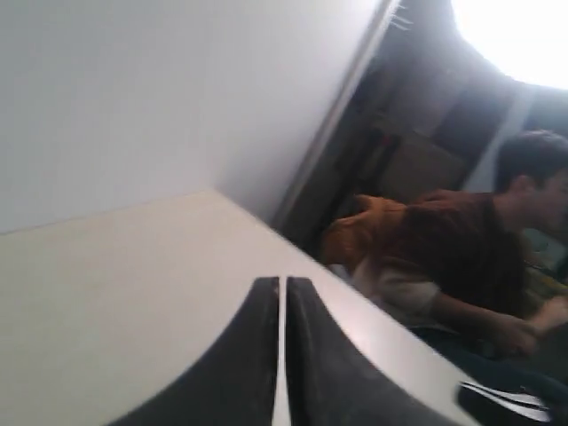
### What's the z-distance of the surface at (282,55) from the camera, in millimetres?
908mm

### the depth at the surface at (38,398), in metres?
0.432m

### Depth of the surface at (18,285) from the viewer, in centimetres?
53.4cm

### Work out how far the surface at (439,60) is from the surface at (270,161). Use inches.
50.8in

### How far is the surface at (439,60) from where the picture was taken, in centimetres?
205.1cm

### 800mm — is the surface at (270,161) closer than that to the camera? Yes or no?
no

